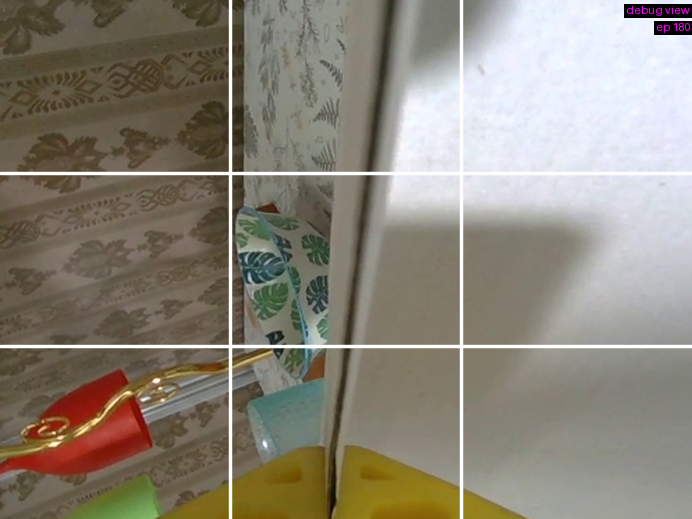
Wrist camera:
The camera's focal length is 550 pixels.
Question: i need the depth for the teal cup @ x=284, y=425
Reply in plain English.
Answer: I'd estimate 0.284 m.

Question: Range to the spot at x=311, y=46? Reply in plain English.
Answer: It's roughly 0.327 m from the lens.

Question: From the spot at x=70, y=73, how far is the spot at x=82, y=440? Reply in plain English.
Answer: Best guess: 0.300 m.

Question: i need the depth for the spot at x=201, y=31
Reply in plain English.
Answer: Estimated at 0.422 m.

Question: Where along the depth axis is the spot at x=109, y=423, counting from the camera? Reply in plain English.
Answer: It's 0.467 m away.

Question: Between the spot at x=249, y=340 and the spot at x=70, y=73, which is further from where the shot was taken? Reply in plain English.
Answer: The farther one is the spot at x=249, y=340.

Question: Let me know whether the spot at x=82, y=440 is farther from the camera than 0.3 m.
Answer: yes

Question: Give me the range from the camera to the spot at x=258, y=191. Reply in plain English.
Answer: Around 0.515 m.

